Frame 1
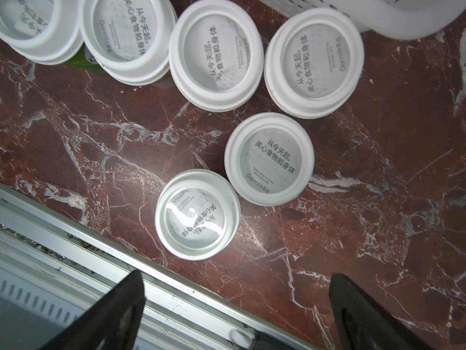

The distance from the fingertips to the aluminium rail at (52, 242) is 28.0cm.
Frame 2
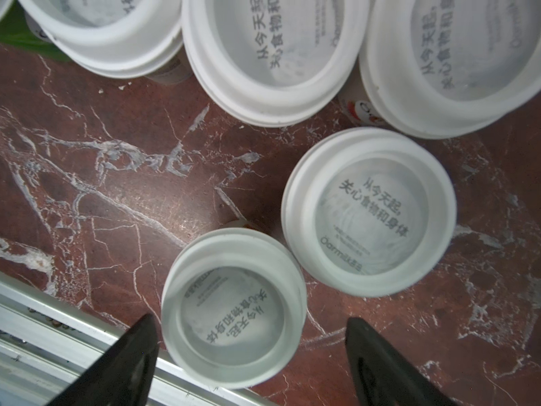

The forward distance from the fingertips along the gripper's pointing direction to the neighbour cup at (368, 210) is 2.9cm.
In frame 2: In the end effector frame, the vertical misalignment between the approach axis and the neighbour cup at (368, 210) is 3.7cm up.
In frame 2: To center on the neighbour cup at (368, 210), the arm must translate right.
